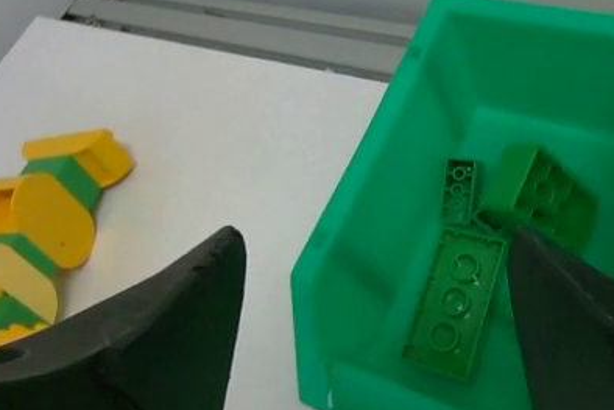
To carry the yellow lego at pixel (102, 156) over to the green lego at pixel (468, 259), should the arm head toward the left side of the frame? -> no
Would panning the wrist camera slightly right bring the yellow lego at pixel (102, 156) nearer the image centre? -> no
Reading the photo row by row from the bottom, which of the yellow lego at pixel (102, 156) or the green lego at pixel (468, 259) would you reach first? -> the green lego
